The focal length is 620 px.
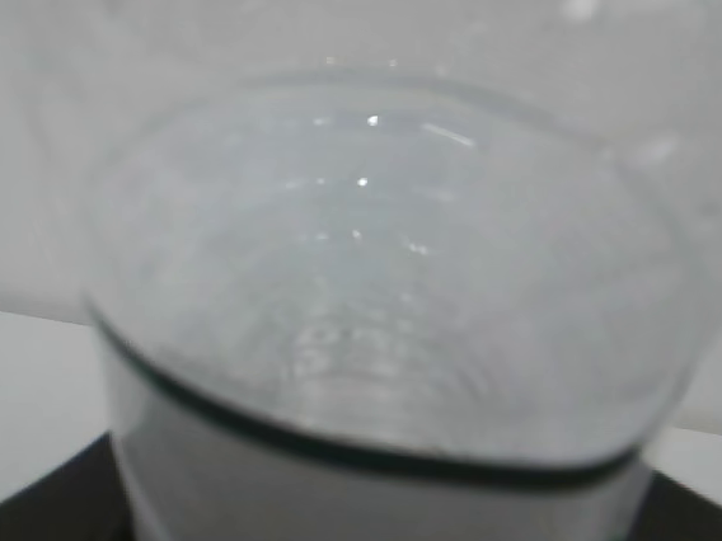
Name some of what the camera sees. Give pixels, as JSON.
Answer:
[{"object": "bottle", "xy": [371, 272]}]

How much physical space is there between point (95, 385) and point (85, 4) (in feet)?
0.740

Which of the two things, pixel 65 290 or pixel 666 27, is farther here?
pixel 65 290

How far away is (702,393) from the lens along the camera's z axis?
0.413 meters

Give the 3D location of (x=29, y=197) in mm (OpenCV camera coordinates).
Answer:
(-216, -48, 404)

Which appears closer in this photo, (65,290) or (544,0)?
(544,0)

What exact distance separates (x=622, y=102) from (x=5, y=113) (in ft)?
1.174

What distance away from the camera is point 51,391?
0.387 metres

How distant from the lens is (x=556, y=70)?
1.099ft

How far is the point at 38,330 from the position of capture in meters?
0.431

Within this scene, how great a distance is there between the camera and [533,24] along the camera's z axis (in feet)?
1.044

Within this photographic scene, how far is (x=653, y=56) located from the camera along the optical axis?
0.316 meters

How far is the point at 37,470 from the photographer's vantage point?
34.0 centimetres

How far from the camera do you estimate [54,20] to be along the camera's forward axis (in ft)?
1.098

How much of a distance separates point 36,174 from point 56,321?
108mm

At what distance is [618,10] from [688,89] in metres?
0.058

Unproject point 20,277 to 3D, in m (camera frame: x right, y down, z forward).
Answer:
(-0.241, 0.005, 0.442)

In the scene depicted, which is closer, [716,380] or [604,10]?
[604,10]
